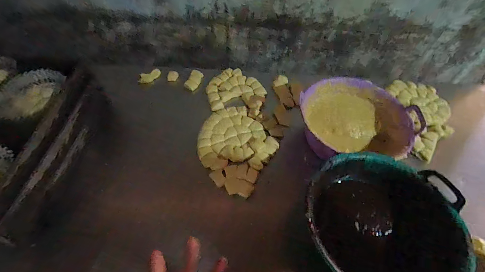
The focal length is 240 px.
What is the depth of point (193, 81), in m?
0.812
